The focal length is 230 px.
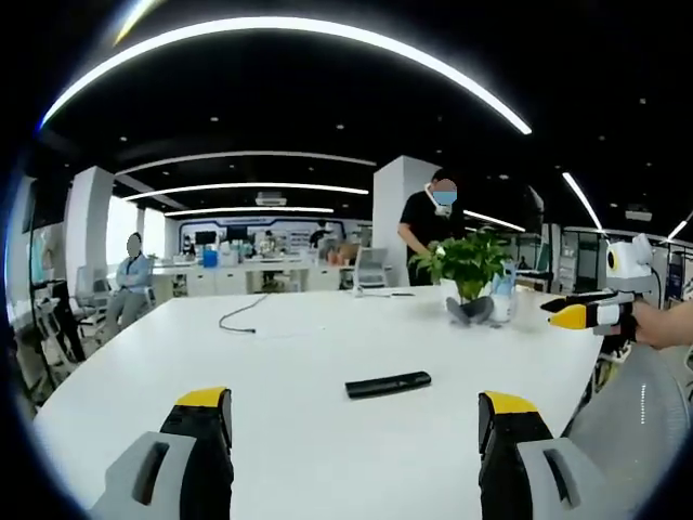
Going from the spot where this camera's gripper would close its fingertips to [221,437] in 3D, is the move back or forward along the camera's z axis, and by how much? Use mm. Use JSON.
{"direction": "back", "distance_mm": 64}

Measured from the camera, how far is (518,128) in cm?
153.7

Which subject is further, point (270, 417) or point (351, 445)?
point (270, 417)

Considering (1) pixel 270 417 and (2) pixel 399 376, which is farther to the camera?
(2) pixel 399 376

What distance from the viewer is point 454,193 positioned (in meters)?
1.663

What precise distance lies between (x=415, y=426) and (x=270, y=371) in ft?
0.919

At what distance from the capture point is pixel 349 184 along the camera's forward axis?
16.025 feet

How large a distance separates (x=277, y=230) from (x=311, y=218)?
84.2 cm

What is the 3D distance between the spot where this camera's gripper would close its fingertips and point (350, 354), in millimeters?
378

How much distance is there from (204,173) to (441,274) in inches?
181.81

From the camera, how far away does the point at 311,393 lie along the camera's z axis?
1.093 feet

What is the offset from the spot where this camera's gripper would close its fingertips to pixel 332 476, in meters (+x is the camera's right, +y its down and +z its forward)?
(-0.026, 0.155, 0.051)

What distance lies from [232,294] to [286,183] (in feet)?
10.130

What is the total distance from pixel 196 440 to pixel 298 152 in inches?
152.98

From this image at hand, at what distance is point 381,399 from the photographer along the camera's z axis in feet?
1.072

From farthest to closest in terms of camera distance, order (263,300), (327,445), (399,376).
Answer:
(263,300) > (399,376) > (327,445)

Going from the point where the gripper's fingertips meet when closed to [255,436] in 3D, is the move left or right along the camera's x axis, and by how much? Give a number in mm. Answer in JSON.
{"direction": "left", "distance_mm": 130}

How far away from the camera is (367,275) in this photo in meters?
2.948

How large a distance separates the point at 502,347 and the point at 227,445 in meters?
0.611

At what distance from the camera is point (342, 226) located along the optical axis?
17.406 ft

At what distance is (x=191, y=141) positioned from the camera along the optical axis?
2.106 metres

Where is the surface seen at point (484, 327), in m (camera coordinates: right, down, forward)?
(0.398, 0.148, 0.642)

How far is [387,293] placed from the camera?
3.932 feet

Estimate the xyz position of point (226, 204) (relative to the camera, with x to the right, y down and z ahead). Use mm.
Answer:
(-3091, -1791, 4472)

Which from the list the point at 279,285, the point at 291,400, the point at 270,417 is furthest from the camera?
the point at 279,285

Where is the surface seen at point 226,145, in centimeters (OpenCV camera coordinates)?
(-197.3, -201.3, 254.1)
